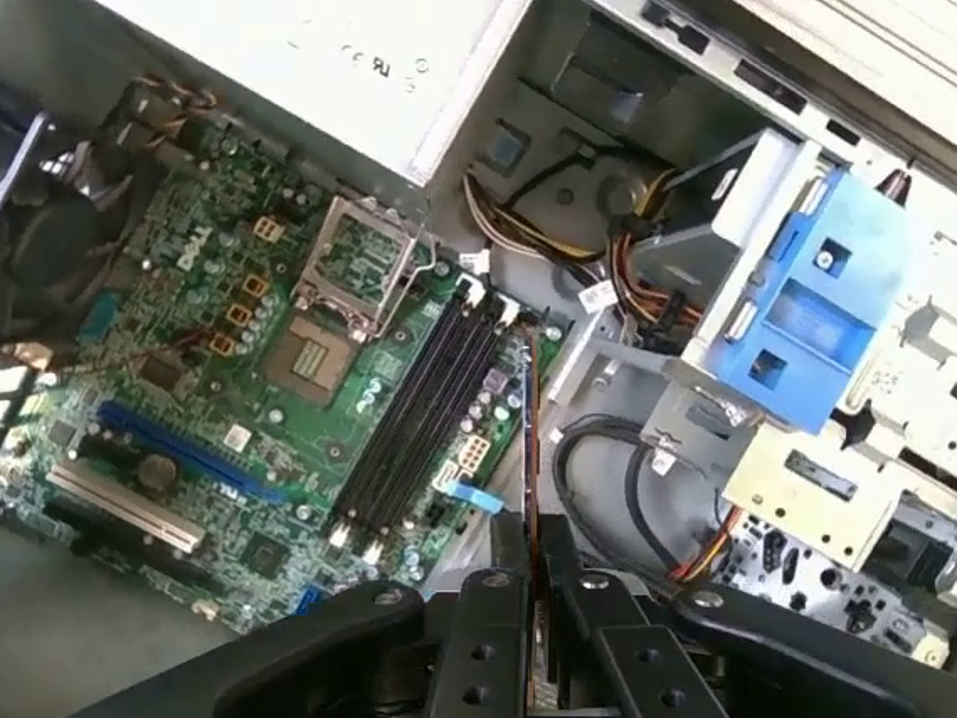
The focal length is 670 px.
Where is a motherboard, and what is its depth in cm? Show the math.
Pixel: (278, 417)
Opposite edges: (177, 600), (364, 202)
Apparent size = √((364 − 177)² + (600 − 202)²) = 440 px
Actual size ≈ 24.8 cm
Distance = focal length × actual size ÷ apparent size = 670 × 24.8 ÷ 440 = 37.8 cm
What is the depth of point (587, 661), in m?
0.10
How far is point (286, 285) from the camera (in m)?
0.36
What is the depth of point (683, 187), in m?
0.30
